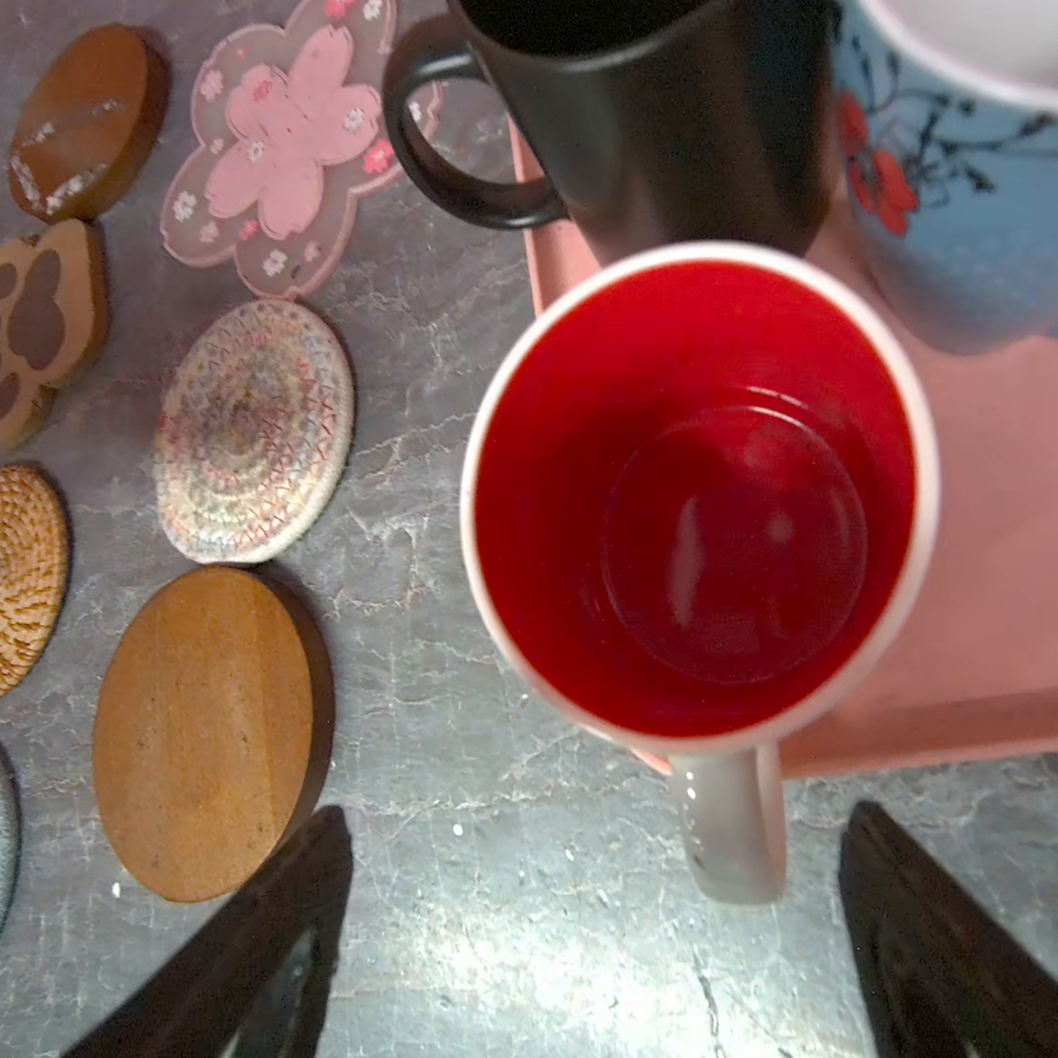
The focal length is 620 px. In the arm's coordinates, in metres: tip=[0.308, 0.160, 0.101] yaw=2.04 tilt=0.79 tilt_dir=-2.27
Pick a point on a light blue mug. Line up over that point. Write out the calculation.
Light blue mug: at (1001, 202)
Spot straight below the gripper: (698, 758)
Gap right in the image ≈ 0.069 m
Gap up in the image ≈ 0.090 m
Image right, in the arm's axes = (cos(yaw), sin(yaw)) = (cos(2.04), sin(2.04)) = (-0.452, 0.892)
Image up, in the arm's axes = (-sin(yaw), cos(yaw)) = (-0.892, -0.452)
Move = gap right × image right + gap up × image up = 0.069 × (-0.452, 0.892) + 0.090 × (-0.892, -0.452) = (-0.111, 0.021) m
Goal = tip + move = (0.308, 0.160) + (-0.111, 0.021) = (0.197, 0.181) m
Distance to move = √((-0.111)² + 0.021²) = 0.113 m
Lined up to begin with (within 0.02 m)? 0.113 ≥ 0.02, so no
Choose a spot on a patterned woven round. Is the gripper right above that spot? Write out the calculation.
Patterned woven round: at (252, 432)
Spot straight below the gripper: (698, 758)
Gap right in the image ≈ -0.175 m
Gap up in the image ≈ 0.112 m
Image right, in the arm's axes = (cos(yaw), sin(yaw)) = (cos(2.04), sin(2.04)) = (-0.452, 0.892)
Image up, in the arm's axes = (-sin(yaw), cos(yaw)) = (-0.892, -0.452)
Move = gap right × image right + gap up × image up = -0.175 × (-0.452, 0.892) + 0.112 × (-0.892, -0.452) = (-0.021, -0.207) m
Goal = tip + move = (0.308, 0.160) + (-0.021, -0.207) = (0.287, -0.047) m
Distance to move = √((-0.021)² + (-0.207)²) = 0.208 m
Lined up (within 0.02 m)? 0.208 ≥ 0.02, so no
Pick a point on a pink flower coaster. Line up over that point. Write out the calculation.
Pink flower coaster: at (282, 136)
Spot straight below the gripper: (698, 758)
Gap right in the image ≈ -0.179 m
Gap up in the image ≈ 0.249 m
Image right, in the arm's axes = (cos(yaw), sin(yaw)) = (cos(2.04), sin(2.04)) = (-0.452, 0.892)
Image up, in the arm's axes = (-sin(yaw), cos(yaw)) = (-0.892, -0.452)
Move = gap right × image right + gap up × image up = -0.179 × (-0.452, 0.892) + 0.249 × (-0.892, -0.452) = (-0.141, -0.272) m
Goal = tip + move = (0.308, 0.160) + (-0.141, -0.272) = (0.167, -0.112) m
Distance to move = √((-0.141)² + (-0.272)²) = 0.306 m
Lined up to begin with (within 0.02 m)? 0.306 ≥ 0.02, so no
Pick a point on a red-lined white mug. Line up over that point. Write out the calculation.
Red-lined white mug: at (699, 494)
Spot straight below the gripper: (698, 758)
Gap right in the image ≈ 0.006 m
Gap up in the image ≈ 0.070 m
Image right, in the arm's axes = (cos(yaw), sin(yaw)) = (cos(2.04), sin(2.04)) = (-0.452, 0.892)
Image up, in the arm's axes = (-sin(yaw), cos(yaw)) = (-0.892, -0.452)
Move = gap right × image right + gap up × image up = 0.006 × (-0.452, 0.892) + 0.070 × (-0.892, -0.452) = (-0.065, -0.026) m
Goal = tip + move = (0.308, 0.160) + (-0.065, -0.026) = (0.243, 0.134) m
Distance to move = √((-0.065)² + (-0.026)²) = 0.070 m
Lined up to begin with (within 0.02 m)? 0.070 ≥ 0.02, so no
